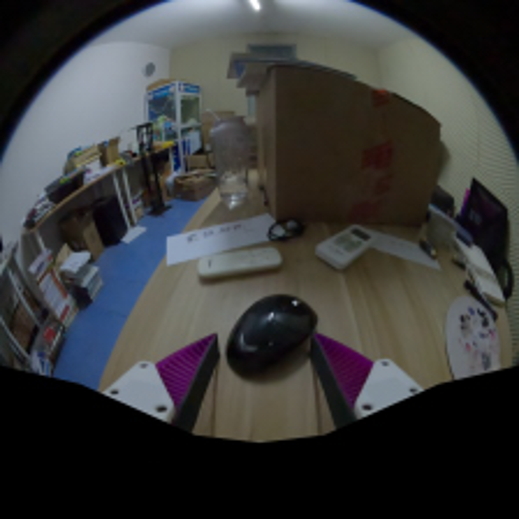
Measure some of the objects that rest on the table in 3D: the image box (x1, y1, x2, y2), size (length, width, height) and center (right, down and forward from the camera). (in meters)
1. black computer mouse: [227, 294, 317, 375], [0.088, 0.053, 0.044], [0.009, 0.074, 0.186] m

